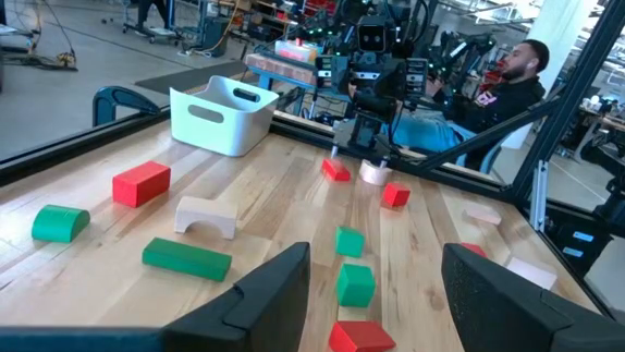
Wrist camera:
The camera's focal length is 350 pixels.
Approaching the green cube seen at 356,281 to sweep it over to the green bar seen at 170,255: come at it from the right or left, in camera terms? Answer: right
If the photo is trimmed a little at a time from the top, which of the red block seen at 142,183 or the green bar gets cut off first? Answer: the red block
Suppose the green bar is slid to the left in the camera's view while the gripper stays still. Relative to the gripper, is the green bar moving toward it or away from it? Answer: away from it
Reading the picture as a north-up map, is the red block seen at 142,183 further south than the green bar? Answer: no
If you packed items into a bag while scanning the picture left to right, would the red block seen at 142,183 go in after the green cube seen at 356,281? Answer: no
